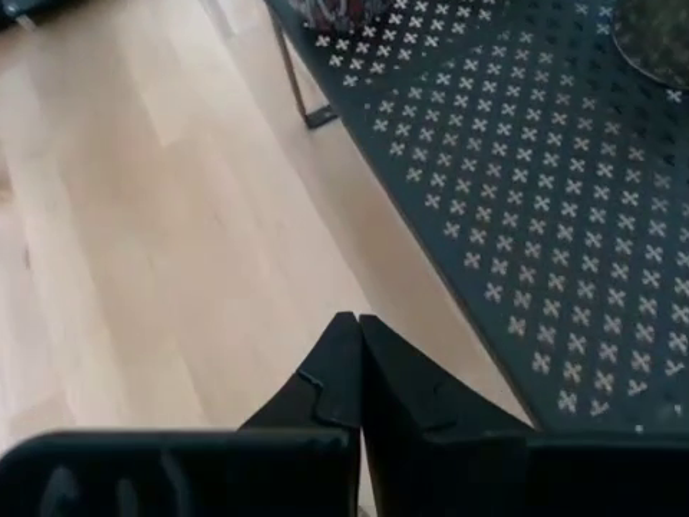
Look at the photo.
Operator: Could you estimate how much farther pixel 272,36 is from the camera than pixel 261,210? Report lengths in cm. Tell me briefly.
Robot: The range offset of pixel 272,36 beyond pixel 261,210 is 6.5 centimeters.
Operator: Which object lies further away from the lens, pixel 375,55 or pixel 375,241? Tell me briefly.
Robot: Between pixel 375,55 and pixel 375,241, the object deeper in the scene is pixel 375,241.
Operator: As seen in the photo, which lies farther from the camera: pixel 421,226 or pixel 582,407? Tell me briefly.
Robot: From the camera's viewpoint, the farther of pixel 421,226 and pixel 582,407 is pixel 421,226.
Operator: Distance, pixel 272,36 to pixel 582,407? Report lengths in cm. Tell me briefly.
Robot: From pixel 272,36 to pixel 582,407 it is 40.4 centimeters.
